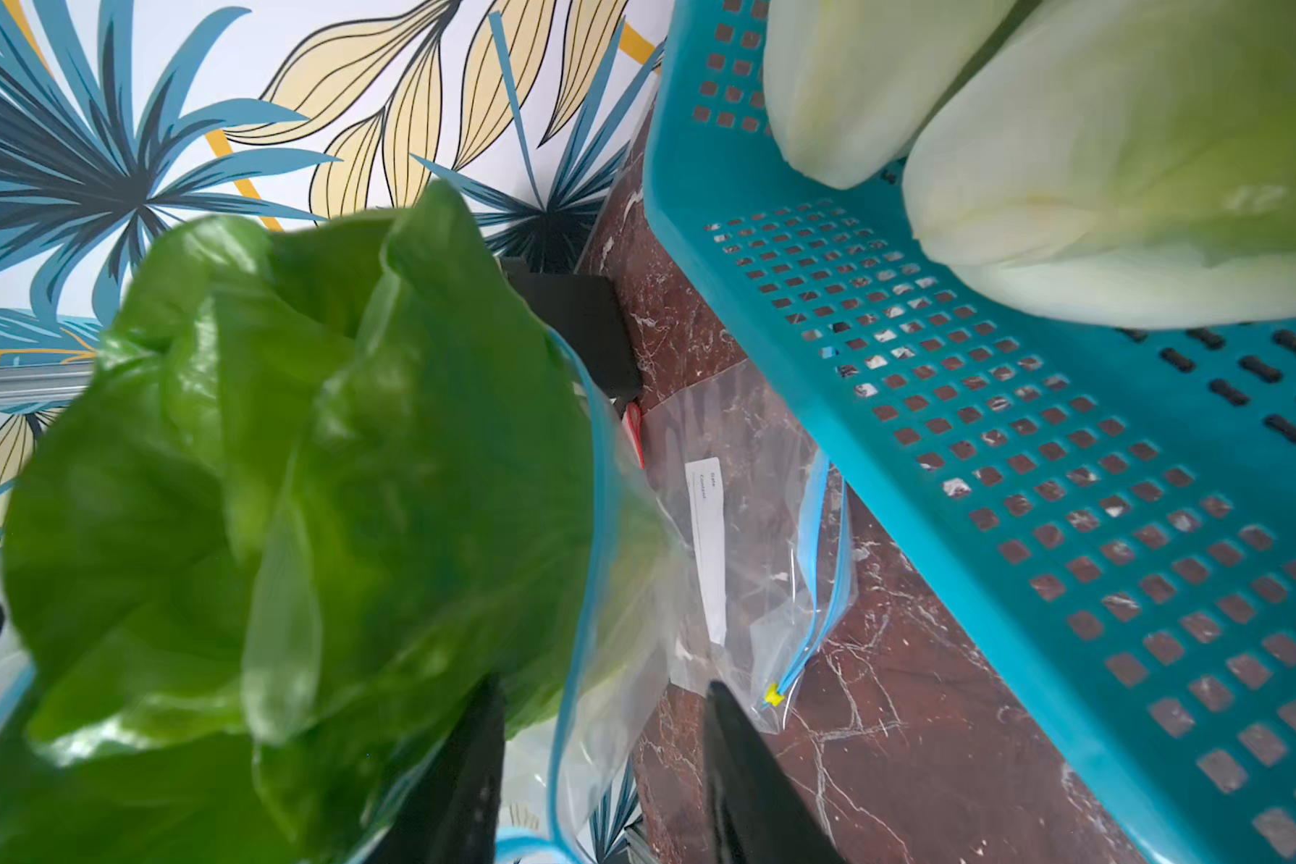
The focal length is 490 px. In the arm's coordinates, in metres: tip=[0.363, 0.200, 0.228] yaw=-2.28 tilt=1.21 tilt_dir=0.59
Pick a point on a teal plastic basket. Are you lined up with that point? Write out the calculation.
Teal plastic basket: pixel (969, 450)
Spot straight below the gripper: (973, 595)
Gap right in the picture ≈ -0.025 m
Gap up in the picture ≈ 0.030 m
Picture right, in the arm's axes = (cos(yaw), sin(yaw)) = (cos(-2.28), sin(-2.28)) = (-0.651, -0.759)
Picture up, in the arm's axes = (-sin(yaw), cos(yaw)) = (0.759, -0.651)
Move = gap right × picture right + gap up × picture up = -0.025 × (-0.651, -0.759) + 0.030 × (0.759, -0.651) = (0.039, -0.001) m
Goal = tip + move = (0.363, 0.200) + (0.039, -0.001) = (0.402, 0.199) m
Distance to move = √(0.039² + (-0.001)²) = 0.039 m
Lined up (within 0.02 m)? 0.039 ≥ 0.02, so no
